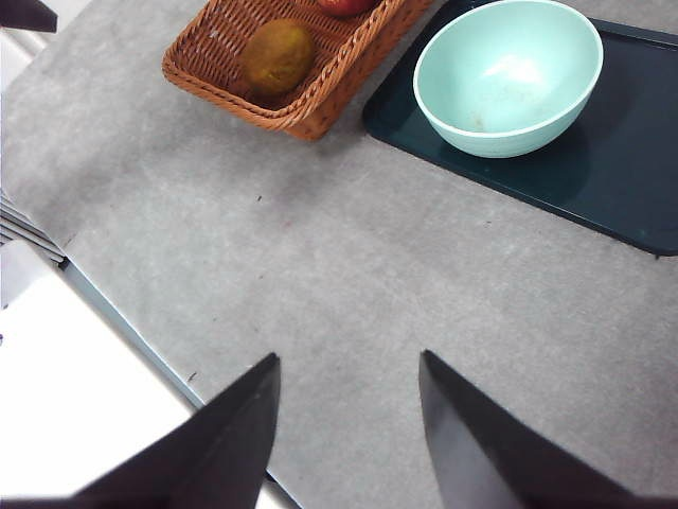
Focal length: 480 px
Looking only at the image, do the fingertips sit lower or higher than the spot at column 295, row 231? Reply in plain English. The fingertips are lower in the image.
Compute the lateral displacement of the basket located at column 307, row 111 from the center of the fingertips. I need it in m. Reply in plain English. Estimate: 0.030 meters to the left.
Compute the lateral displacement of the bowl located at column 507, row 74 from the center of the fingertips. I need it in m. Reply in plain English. Estimate: 0.124 meters to the right.
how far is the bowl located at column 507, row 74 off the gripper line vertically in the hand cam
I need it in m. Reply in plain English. A correction of 0.066 meters up.
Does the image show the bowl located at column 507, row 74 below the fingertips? No.
